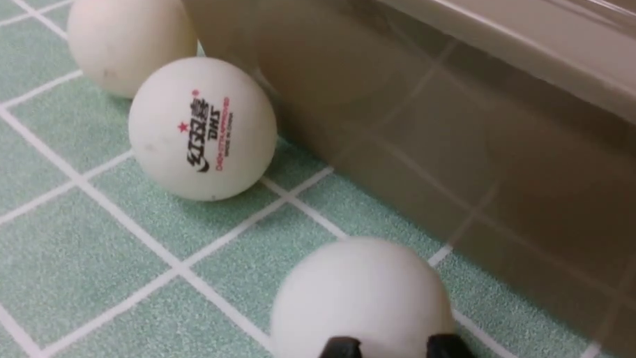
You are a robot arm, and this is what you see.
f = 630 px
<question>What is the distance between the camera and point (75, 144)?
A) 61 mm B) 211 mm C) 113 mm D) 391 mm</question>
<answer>B</answer>
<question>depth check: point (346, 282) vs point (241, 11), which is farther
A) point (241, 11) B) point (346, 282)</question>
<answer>A</answer>
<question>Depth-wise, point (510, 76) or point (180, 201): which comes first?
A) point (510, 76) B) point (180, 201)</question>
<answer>A</answer>
